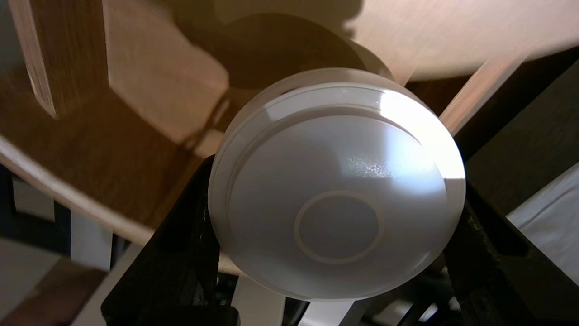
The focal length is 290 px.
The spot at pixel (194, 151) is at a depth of 29.5 cm.
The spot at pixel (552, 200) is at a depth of 46.2 cm.
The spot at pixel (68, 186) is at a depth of 21.1 cm.
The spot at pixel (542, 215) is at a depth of 46.7 cm.
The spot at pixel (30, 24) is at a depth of 17.7 cm.
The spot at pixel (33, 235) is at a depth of 39.1 cm.
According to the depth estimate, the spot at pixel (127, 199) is 23.5 cm from the camera.
